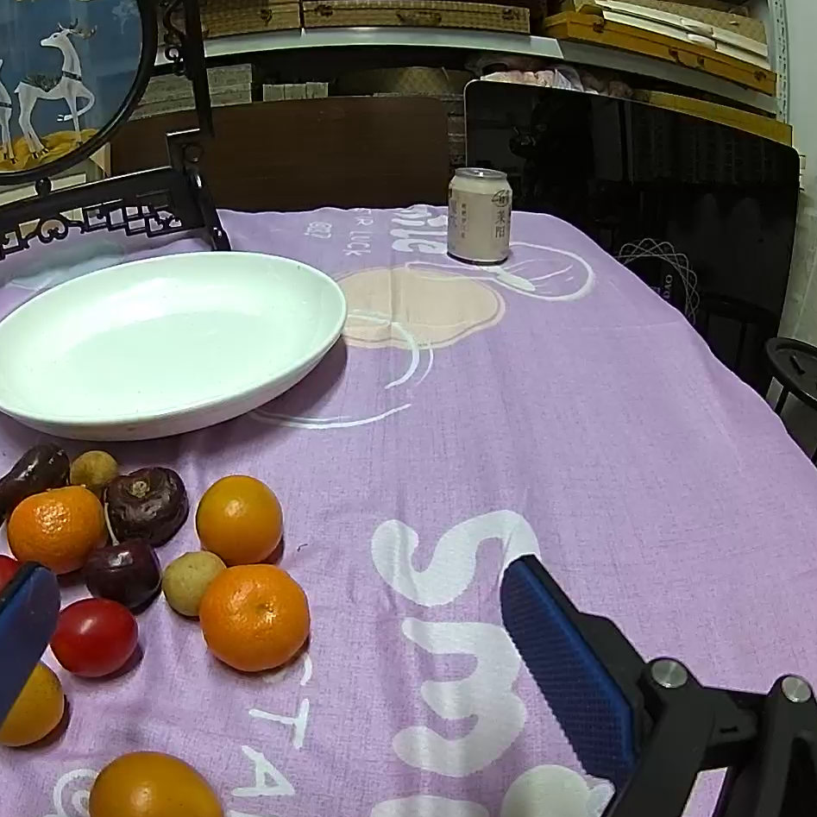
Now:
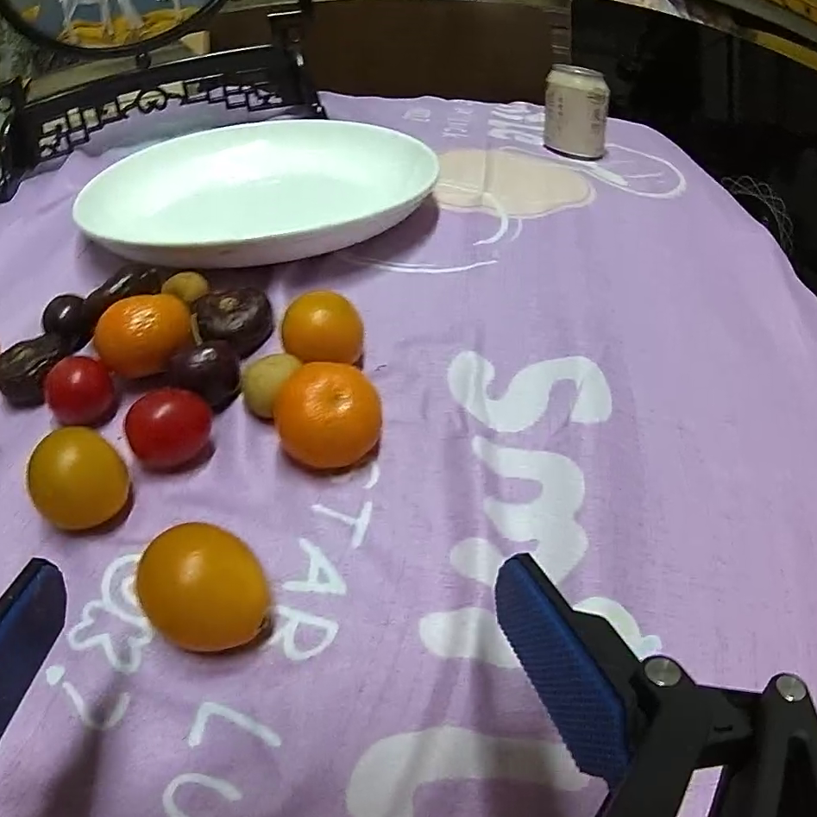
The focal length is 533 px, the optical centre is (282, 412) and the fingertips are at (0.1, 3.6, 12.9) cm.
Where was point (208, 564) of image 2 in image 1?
[158, 794]
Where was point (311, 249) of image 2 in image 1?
[221, 415]
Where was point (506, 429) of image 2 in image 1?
[436, 602]
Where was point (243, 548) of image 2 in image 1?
[189, 770]
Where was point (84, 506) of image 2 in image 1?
[22, 728]
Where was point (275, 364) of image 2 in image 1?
[196, 566]
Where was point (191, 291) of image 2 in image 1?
[100, 473]
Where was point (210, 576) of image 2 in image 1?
[162, 805]
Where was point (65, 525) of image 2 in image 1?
[6, 742]
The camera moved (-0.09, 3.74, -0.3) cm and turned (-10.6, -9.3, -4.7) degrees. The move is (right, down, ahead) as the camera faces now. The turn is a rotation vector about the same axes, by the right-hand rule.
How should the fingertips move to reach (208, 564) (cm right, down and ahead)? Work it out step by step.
Same point in image 1: (158, 794)
Lens distortion: too large to triangulate
Depth ≈ 13.2 cm
Right of the camera ≈ -1.9 cm
Down from the camera ≈ 3.9 cm
From the fingertips = (right, down, depth) - fingertips = (-1.9, 3.9, 13.2) - (0.1, 3.6, 12.9) = (-2.0, 0.3, 0.3) cm
Is that point where the fingertips would close? maybe
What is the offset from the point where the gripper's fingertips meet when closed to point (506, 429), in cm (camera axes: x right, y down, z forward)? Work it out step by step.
Same point in image 1: (436, 602)
Lens distortion: too large to triangulate
Depth ≈ 19.0 cm
Right of the camera ≈ 8.5 cm
Down from the camera ≈ 0.6 cm
From the fingertips = (right, down, depth) - fingertips = (8.5, 0.6, 19.0) - (0.1, 3.6, 12.9) = (8.4, -3.0, 6.1) cm
Is that point where the fingertips would close? no
